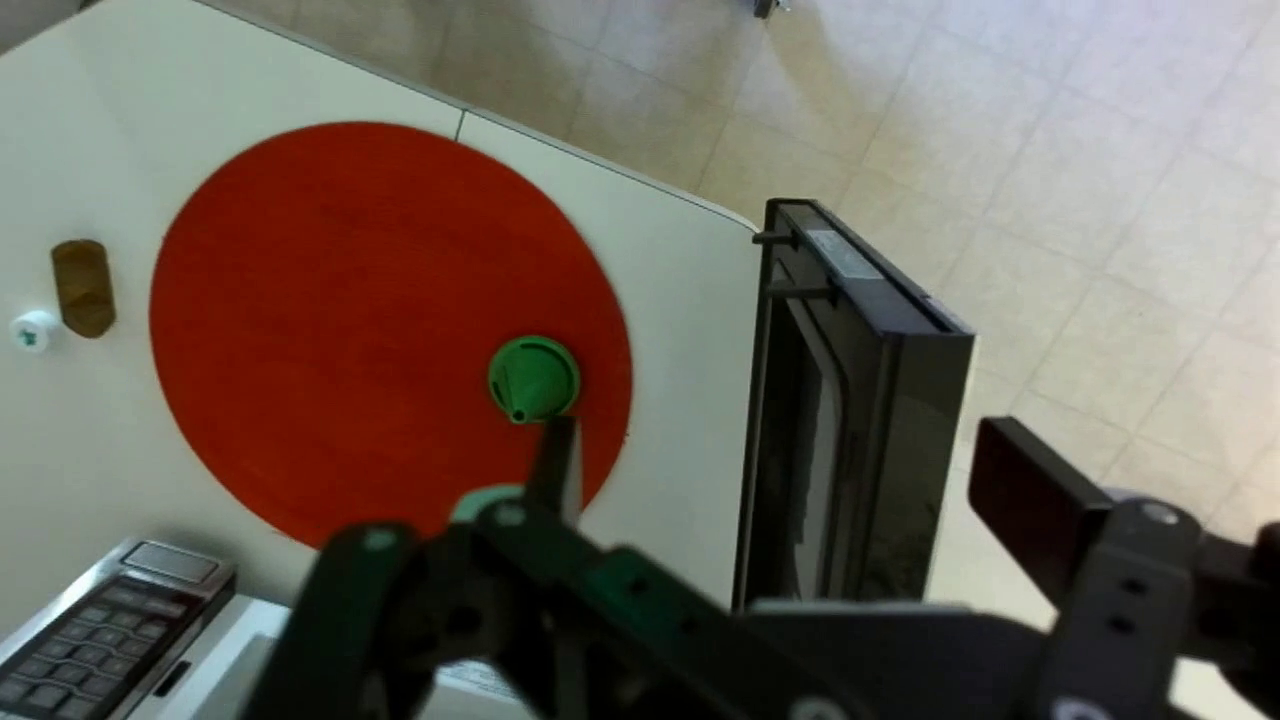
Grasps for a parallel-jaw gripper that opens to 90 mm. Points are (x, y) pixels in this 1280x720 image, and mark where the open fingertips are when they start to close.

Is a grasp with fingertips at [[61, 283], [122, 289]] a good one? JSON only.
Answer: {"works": true}

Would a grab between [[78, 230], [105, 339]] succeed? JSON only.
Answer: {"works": true}

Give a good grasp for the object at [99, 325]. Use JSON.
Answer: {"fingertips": [[54, 310], [130, 260]]}

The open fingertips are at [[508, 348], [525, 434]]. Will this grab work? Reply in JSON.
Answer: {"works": true}

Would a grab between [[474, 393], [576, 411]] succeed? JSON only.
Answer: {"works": true}

